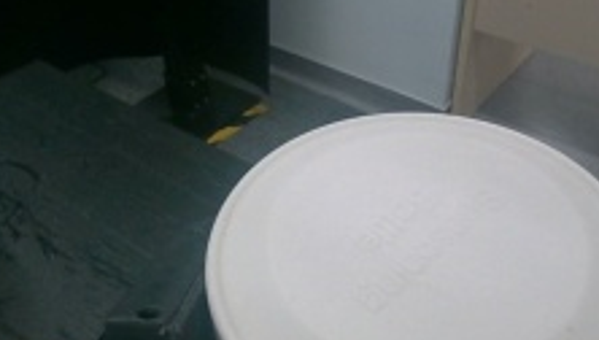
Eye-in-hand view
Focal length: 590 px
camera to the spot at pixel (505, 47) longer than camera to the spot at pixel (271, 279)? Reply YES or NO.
YES
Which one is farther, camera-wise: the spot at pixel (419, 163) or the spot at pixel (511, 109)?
spot at pixel (511, 109)
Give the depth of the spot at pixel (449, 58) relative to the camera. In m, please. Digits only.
1.69
